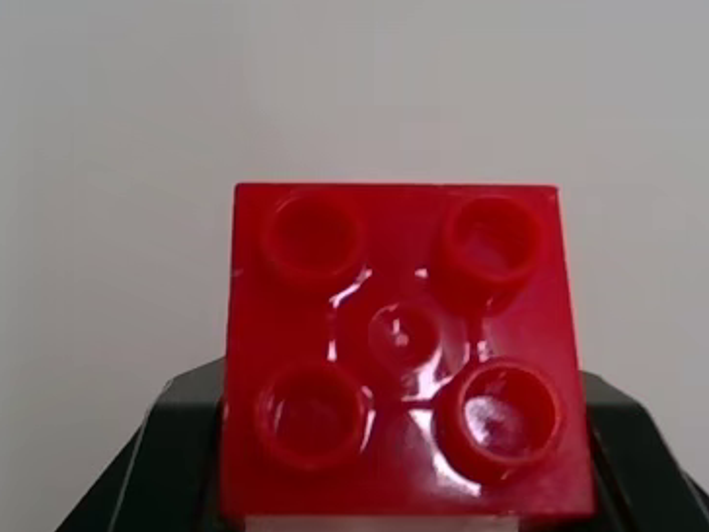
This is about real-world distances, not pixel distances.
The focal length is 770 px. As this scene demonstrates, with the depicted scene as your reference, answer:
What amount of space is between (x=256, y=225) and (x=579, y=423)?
1.39 inches

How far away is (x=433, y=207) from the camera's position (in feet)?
0.248

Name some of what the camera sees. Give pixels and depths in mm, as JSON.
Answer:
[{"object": "red brick", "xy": [400, 367], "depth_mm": 70}]

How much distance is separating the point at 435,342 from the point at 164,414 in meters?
0.027

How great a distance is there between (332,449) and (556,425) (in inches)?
0.76

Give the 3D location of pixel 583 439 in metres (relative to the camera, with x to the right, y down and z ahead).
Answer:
(0.021, 0.016, 0.069)

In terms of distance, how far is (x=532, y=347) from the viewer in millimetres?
72

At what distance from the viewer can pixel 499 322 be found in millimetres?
73

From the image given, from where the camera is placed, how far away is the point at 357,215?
73 mm

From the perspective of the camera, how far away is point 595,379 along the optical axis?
0.281 ft

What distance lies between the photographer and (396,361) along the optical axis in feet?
0.230

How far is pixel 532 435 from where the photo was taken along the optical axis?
6.7cm

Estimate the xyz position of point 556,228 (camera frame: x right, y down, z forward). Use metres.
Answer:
(0.020, -0.003, 0.076)

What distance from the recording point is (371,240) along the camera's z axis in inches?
2.93
